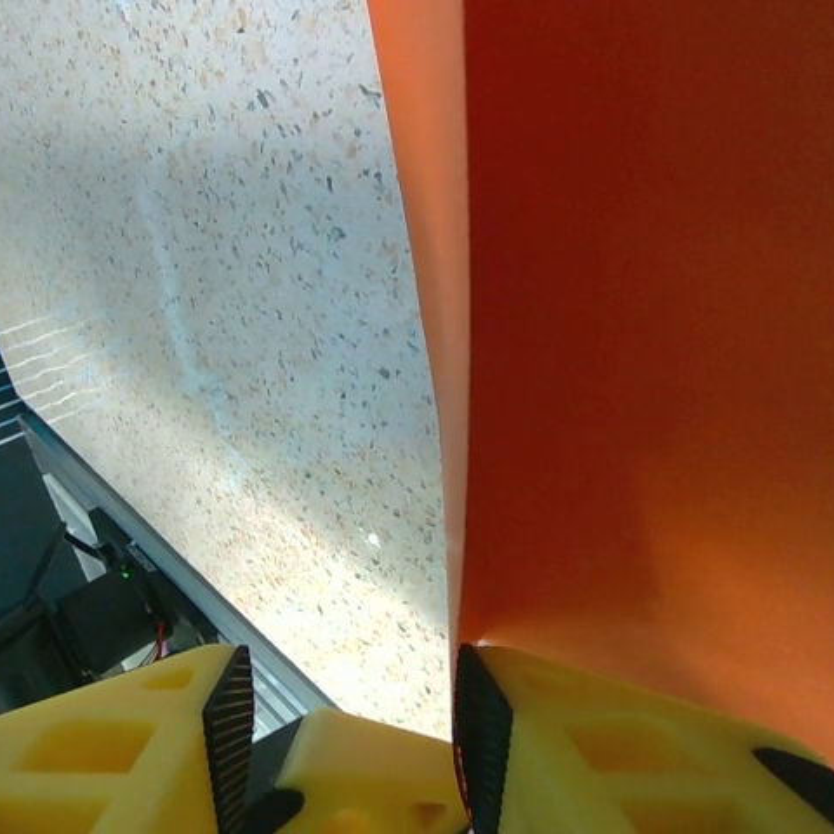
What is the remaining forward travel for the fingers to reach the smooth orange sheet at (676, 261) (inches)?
approx. 1.3 inches
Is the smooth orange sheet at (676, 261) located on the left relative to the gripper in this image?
nope
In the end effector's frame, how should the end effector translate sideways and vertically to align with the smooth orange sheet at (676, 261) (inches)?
1.9 inches right; 1.9 inches up
